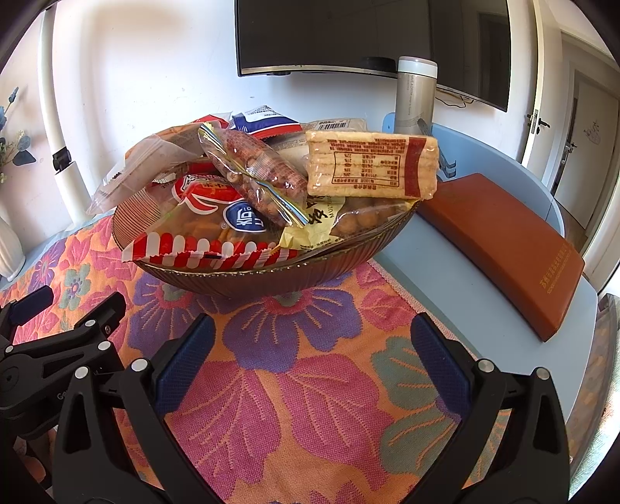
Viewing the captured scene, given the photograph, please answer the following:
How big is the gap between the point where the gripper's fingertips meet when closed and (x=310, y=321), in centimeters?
2.7

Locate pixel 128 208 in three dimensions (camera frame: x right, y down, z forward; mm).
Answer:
(-142, -31, 145)

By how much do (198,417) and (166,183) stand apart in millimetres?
162

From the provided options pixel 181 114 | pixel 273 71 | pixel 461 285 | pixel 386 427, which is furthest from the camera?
pixel 181 114

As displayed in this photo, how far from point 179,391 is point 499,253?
10.24 inches

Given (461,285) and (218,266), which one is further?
(461,285)

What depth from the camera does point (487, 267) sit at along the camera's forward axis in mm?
177

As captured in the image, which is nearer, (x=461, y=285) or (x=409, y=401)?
(x=409, y=401)

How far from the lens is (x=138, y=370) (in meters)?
0.057

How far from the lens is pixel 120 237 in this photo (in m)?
0.120

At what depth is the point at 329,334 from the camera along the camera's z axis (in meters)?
0.144

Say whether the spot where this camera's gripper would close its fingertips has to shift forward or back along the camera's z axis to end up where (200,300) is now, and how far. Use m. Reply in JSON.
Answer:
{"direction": "forward", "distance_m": 0.039}

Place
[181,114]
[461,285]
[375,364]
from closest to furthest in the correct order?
1. [375,364]
2. [461,285]
3. [181,114]

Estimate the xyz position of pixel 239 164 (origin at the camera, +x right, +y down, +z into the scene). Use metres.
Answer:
(-0.043, -0.051, 0.135)

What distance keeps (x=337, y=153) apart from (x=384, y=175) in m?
0.027

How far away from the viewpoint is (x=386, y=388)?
0.114 m

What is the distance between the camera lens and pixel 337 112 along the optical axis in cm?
45.1

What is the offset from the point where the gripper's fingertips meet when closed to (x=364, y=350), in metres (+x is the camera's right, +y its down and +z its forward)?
(0.033, 0.026, 0.005)

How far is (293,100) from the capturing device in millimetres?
400

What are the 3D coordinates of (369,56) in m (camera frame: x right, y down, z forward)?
(0.101, -0.322, 0.296)

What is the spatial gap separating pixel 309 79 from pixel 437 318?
0.452 metres

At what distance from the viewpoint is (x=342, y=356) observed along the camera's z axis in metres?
0.133

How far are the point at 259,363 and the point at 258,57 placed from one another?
34.5 cm

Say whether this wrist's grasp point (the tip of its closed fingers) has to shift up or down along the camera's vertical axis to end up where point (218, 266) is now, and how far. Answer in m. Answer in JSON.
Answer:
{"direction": "up", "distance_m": 0.026}

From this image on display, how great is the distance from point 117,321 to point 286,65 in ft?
1.149

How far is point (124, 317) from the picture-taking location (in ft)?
0.496
